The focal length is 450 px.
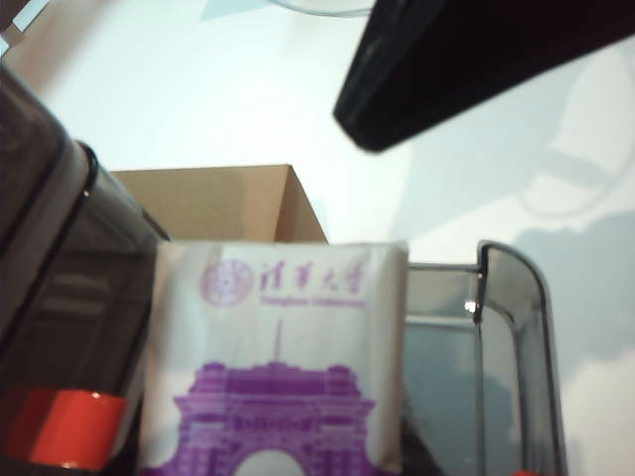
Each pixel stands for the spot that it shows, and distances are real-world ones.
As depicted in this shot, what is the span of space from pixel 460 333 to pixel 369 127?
0.20 m

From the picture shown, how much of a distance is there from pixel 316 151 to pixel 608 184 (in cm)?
20.1

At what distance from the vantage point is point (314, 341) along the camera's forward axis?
3.05 inches

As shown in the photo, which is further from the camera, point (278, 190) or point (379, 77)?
point (278, 190)

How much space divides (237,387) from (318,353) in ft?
0.05

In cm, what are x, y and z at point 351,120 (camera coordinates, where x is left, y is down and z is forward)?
(-0.5, -2.3, 8.8)

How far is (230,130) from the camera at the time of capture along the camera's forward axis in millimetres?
391

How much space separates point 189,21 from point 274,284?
512 mm

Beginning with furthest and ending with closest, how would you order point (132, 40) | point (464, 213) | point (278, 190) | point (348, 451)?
point (132, 40), point (464, 213), point (278, 190), point (348, 451)

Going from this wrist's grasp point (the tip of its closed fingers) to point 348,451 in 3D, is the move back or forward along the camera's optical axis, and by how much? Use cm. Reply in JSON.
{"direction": "back", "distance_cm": 2.1}

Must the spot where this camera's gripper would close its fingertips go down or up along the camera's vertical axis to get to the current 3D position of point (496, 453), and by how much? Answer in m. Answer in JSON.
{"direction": "down", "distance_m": 0.067}

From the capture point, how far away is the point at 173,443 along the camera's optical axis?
7.6cm

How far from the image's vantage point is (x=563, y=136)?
0.31 meters

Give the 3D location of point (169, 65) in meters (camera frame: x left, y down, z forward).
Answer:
(0.161, -0.178, 0.464)

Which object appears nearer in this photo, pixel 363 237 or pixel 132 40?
pixel 363 237

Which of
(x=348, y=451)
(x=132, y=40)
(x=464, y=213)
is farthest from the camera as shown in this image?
(x=132, y=40)

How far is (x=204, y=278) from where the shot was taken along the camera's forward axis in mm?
81

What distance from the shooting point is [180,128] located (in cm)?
40.8

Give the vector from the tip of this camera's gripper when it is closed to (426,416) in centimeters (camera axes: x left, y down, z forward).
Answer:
(-6.2, 5.5, 14.1)

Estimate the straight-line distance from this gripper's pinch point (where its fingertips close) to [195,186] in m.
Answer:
0.17

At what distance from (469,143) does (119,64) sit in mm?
382

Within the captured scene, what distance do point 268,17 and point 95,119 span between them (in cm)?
20.3

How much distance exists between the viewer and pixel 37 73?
516mm

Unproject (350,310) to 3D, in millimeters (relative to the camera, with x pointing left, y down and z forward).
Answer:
(-4, 12, 78)

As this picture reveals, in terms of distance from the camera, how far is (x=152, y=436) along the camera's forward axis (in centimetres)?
7.7

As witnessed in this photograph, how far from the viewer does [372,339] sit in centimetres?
7.7
